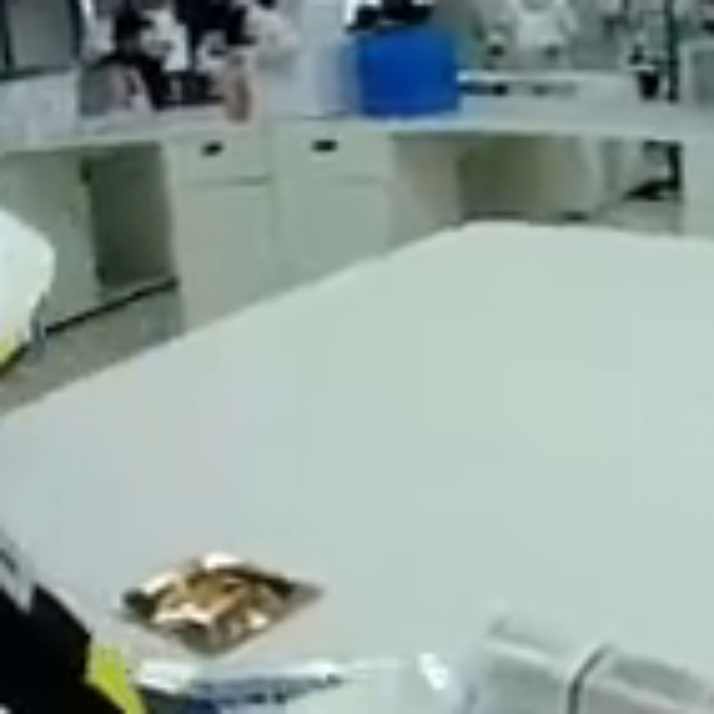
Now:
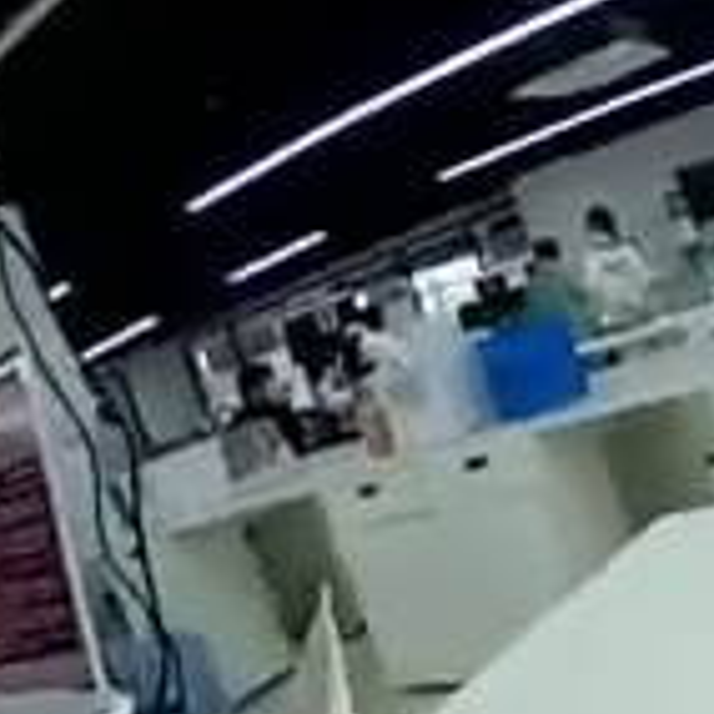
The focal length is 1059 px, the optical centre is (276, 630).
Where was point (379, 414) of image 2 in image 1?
[242, 81]
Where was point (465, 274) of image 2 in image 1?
out of view
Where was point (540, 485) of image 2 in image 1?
[384, 181]
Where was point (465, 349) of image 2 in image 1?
[345, 40]
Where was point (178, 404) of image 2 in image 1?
[51, 38]
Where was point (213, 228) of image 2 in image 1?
out of view
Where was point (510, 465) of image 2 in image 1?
[358, 154]
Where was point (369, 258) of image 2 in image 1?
out of view
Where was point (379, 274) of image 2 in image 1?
out of view
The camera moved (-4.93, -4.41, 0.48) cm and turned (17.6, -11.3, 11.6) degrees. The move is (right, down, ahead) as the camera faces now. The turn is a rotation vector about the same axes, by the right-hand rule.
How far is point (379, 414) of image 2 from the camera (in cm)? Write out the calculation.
Same point in image 1: (242, 81)
Lens distortion: too large to triangulate
Depth by eye ~ 313.0 cm
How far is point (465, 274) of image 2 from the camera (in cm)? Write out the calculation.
Same point in image 1: out of view, so can't triangulate
Depth by eye ~ 538.8 cm
